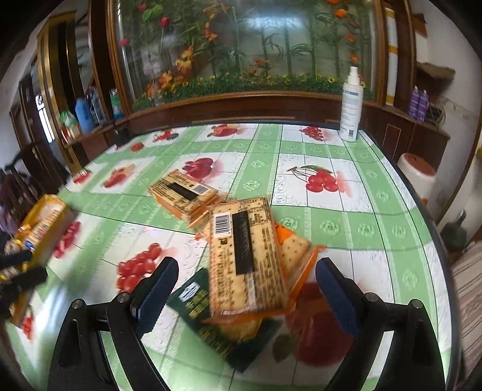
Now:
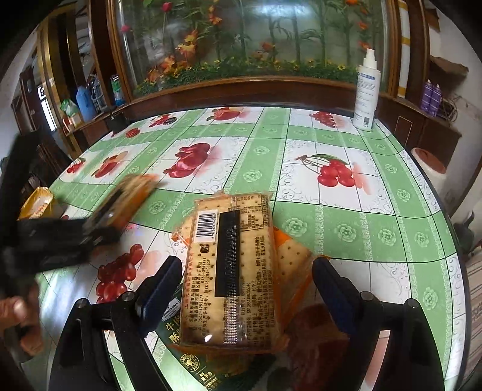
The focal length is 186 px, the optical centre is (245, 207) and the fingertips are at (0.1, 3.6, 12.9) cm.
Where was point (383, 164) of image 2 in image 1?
[365, 171]
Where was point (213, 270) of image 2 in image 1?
[232, 256]
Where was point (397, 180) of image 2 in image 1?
[376, 184]
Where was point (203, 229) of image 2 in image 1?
[220, 227]
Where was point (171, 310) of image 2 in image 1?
[190, 292]
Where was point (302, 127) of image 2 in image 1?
[293, 142]
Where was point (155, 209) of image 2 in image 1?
[169, 214]
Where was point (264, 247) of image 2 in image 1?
[269, 235]
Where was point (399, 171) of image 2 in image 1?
[379, 176]
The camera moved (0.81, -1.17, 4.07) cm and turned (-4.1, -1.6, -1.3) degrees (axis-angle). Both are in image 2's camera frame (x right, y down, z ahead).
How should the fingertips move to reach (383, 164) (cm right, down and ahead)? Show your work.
In image 1: (365, 171)
Lens distortion: too large to triangulate
Estimated depth ≈ 21.7 cm
Right of the camera ≈ 20.7 cm
Down from the camera ≈ -6.4 cm
Offset = (right, down, depth) - fingertips = (20.7, -6.4, 21.7) - (0.1, 3.6, 12.9) = (20.6, -10.0, 8.8) cm
Would the fingertips close on that exact spot? no
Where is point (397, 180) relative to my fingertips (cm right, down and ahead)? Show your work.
In image 1: (376, 184)
Lens distortion: too large to triangulate
Estimated depth ≈ 19.1 cm
Right of the camera ≈ 20.9 cm
Down from the camera ≈ -3.7 cm
Offset = (right, down, depth) - fingertips = (20.9, -3.7, 19.1) - (0.1, 3.6, 12.9) = (20.8, -7.3, 6.2) cm
Would the fingertips close on that exact spot? no
